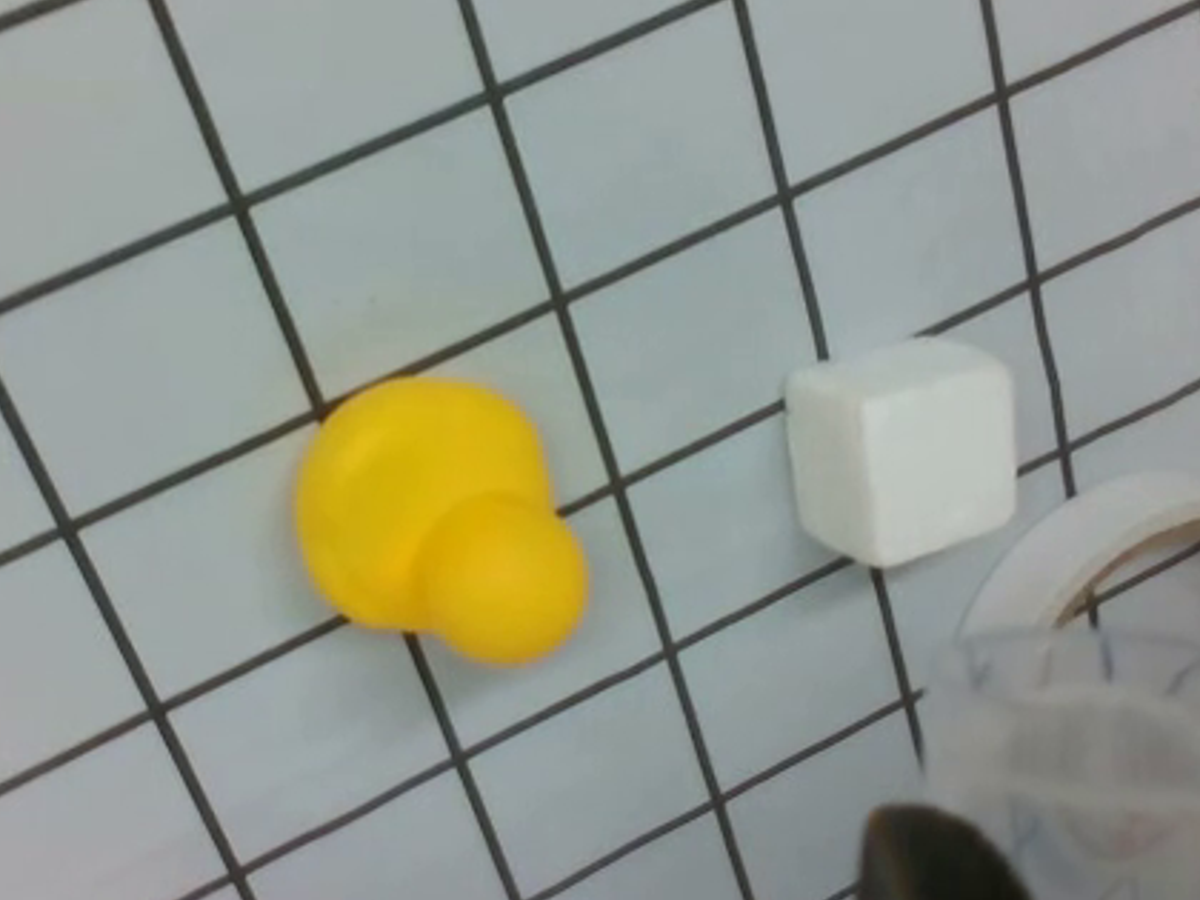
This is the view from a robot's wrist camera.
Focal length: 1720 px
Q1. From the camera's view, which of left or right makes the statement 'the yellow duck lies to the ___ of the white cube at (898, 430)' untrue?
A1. right

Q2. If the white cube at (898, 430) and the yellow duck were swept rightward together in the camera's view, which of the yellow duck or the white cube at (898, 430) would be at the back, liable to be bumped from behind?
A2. the yellow duck

